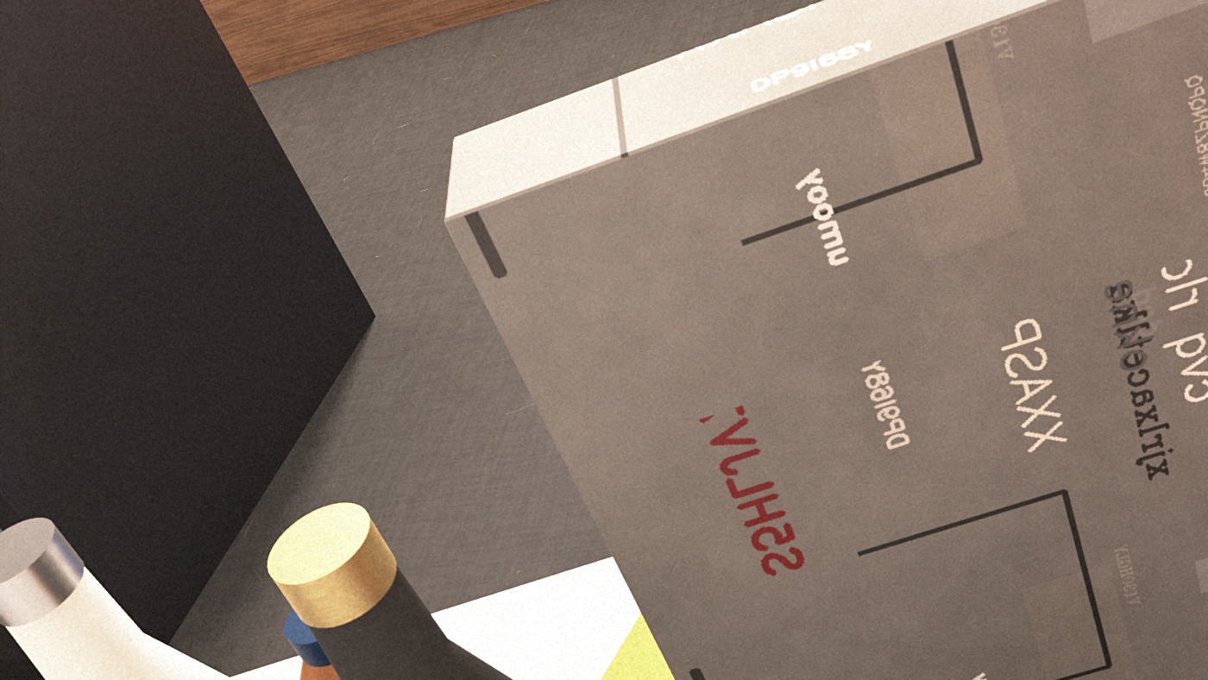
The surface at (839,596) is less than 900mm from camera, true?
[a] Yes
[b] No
a
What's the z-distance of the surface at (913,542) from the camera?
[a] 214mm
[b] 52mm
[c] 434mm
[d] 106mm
c
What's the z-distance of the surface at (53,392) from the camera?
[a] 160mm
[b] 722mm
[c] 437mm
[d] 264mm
b
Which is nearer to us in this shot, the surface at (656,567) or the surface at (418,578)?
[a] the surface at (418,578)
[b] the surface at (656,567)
b
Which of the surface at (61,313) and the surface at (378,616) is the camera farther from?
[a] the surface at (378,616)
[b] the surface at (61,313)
b
